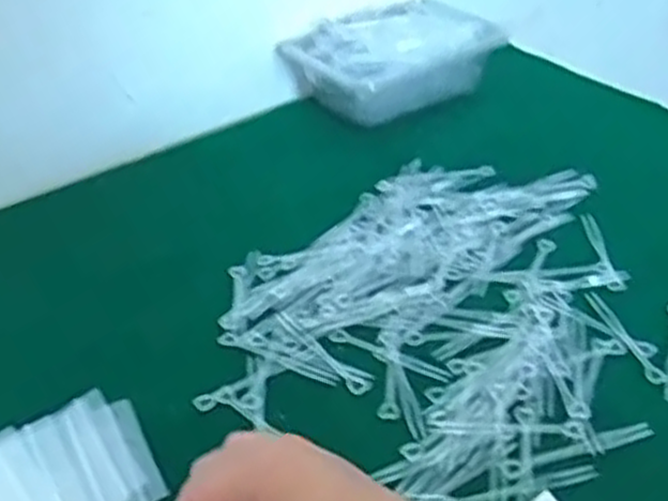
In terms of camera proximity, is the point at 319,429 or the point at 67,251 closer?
the point at 319,429

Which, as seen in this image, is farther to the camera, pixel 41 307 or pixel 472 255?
pixel 41 307

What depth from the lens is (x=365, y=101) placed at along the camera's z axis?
716 millimetres

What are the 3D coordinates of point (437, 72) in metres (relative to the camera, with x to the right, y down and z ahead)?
(0.089, -0.154, 0.747)

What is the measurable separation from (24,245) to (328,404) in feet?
1.875

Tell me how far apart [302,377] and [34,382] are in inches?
21.08

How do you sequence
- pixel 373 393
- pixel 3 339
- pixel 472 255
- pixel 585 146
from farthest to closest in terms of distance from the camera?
pixel 3 339, pixel 585 146, pixel 472 255, pixel 373 393

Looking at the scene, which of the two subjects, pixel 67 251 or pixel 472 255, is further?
pixel 67 251

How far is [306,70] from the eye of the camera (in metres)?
0.768

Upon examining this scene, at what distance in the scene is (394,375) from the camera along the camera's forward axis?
0.510 meters

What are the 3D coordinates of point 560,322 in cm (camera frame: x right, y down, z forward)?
(14.3, 4.6, 53.8)

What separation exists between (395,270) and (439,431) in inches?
5.69

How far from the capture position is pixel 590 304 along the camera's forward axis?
1.815ft

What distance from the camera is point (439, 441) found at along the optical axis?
46.3 centimetres

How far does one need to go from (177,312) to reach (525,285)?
1.689 feet

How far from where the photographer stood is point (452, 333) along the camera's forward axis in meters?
0.541

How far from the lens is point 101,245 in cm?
97.5

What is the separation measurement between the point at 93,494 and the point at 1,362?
551 millimetres

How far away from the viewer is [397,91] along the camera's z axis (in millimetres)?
731

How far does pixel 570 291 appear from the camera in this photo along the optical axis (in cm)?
56.5

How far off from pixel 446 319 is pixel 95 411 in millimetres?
221

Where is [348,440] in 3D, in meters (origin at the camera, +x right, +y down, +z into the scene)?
(0.008, 0.106, 0.475)

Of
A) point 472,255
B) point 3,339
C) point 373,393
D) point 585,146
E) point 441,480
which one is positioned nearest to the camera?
point 441,480
